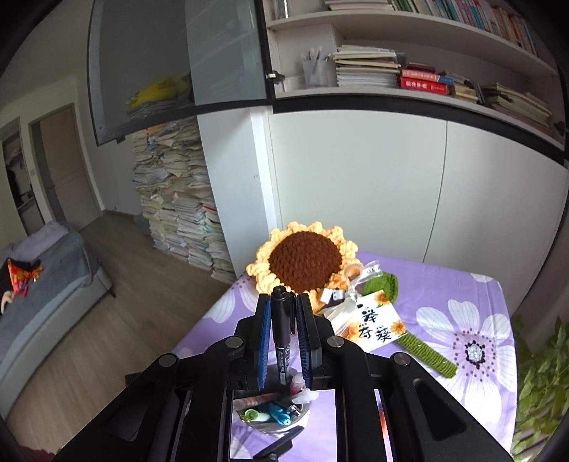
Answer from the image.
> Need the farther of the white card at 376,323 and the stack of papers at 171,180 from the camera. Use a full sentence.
When the white card at 376,323 and the stack of papers at 171,180 are compared by camera distance, the farther is the stack of papers.
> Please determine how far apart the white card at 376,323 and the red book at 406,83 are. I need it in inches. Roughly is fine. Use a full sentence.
The Euclidean distance from the white card at 376,323 to the red book at 406,83 measures 22 inches.
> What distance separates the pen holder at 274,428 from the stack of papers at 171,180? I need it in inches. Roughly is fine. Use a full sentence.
The pen holder at 274,428 and the stack of papers at 171,180 sit about 47 inches from each other.
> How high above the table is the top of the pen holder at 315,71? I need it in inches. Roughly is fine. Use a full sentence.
The top of the pen holder at 315,71 is 18 inches above the table.
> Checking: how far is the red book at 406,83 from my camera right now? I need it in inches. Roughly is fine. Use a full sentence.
Seen from the camera, the red book at 406,83 lies at a depth of 15 inches.
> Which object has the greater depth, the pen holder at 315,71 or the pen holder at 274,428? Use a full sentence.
In this photo, of the pen holder at 315,71 and the pen holder at 274,428, the more distant one is the pen holder at 315,71.
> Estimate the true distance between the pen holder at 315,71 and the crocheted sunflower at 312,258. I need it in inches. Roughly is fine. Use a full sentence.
The actual distance between the pen holder at 315,71 and the crocheted sunflower at 312,258 is close to 21 inches.
